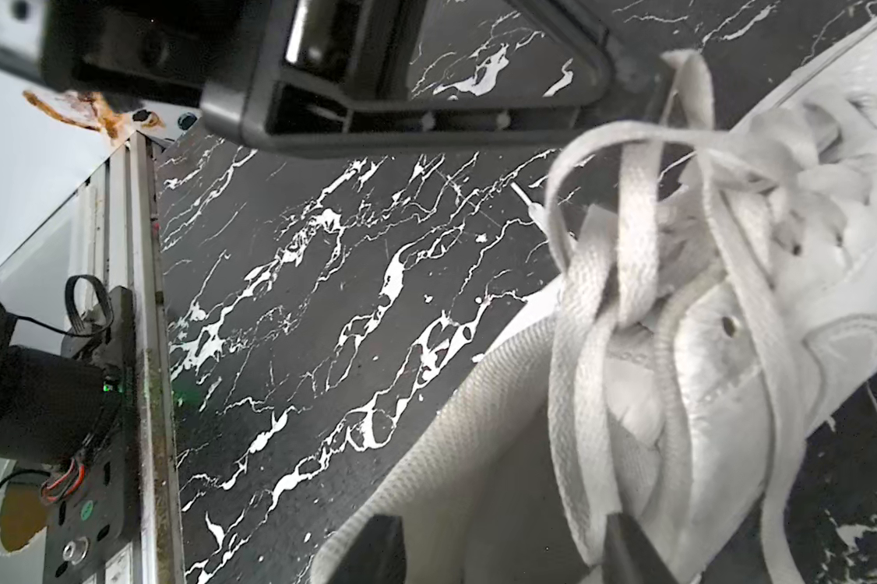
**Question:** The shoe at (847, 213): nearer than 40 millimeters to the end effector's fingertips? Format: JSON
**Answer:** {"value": false}

